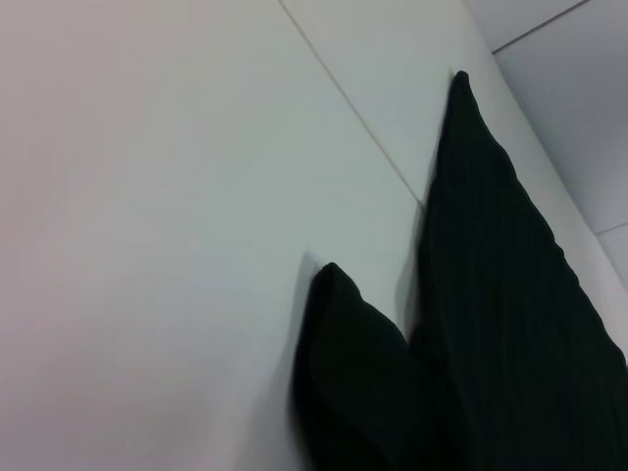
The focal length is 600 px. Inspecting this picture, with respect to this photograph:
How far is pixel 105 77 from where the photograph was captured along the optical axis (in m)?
0.20

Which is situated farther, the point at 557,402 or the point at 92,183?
the point at 557,402

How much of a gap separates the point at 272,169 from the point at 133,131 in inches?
3.04

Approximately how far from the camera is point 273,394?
206 millimetres

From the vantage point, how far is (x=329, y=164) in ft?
1.03

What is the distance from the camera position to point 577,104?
89.8 cm

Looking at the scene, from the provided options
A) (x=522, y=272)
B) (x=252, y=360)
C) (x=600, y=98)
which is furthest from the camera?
(x=600, y=98)

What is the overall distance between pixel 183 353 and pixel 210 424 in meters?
0.02

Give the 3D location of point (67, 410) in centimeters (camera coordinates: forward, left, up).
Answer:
(14.3, 5.7, -4.1)

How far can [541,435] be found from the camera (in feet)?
1.34

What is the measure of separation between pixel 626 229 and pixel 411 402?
2.865ft

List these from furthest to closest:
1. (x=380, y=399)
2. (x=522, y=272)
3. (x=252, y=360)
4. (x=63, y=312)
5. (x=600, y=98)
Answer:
1. (x=600, y=98)
2. (x=522, y=272)
3. (x=380, y=399)
4. (x=252, y=360)
5. (x=63, y=312)

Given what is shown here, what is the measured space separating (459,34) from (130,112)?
0.62 m

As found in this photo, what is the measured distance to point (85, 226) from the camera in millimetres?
169

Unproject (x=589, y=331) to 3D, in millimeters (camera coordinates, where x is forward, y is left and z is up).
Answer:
(638, -298, -97)

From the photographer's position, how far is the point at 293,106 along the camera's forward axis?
30.7cm

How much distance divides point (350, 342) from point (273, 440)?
0.07 m

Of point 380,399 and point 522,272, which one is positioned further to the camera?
point 522,272

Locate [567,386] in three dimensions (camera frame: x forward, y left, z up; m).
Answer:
(0.508, -0.219, -0.124)

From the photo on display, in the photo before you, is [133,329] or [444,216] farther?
[444,216]

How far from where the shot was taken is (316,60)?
355 millimetres

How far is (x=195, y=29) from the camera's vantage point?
25.9 centimetres

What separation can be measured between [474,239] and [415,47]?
0.655 ft
